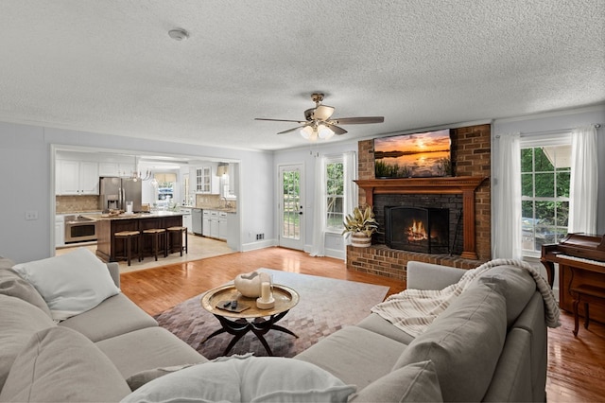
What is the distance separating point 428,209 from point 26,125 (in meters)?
6.11

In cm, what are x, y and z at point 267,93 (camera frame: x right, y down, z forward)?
(-35, -111, 308)

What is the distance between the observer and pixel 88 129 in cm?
467

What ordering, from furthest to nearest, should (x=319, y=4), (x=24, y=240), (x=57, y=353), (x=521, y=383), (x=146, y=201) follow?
(x=146, y=201), (x=24, y=240), (x=319, y=4), (x=521, y=383), (x=57, y=353)

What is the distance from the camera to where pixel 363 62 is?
2.38 metres

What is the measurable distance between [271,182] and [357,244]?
3064 millimetres

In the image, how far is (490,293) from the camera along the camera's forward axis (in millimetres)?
1426

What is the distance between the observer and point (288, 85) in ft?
9.38

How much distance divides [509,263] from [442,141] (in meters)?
2.98

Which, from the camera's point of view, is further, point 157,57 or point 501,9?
point 157,57

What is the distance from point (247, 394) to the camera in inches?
30.2

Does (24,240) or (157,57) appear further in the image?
(24,240)

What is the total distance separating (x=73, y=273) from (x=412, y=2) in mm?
2964

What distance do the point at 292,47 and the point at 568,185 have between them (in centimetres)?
405

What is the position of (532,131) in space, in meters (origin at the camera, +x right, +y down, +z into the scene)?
(3.14, -0.96, 4.09)

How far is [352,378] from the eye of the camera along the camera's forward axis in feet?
4.89

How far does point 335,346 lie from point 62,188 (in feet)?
27.7

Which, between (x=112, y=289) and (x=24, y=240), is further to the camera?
(x=24, y=240)

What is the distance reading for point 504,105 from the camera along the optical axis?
3.61 metres

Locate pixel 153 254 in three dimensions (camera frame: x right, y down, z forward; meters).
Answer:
(-3.10, 1.09, 6.25)

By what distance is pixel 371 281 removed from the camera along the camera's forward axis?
15.4 ft

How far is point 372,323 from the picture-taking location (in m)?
2.09

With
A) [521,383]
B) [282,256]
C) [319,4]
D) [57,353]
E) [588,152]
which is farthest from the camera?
[282,256]
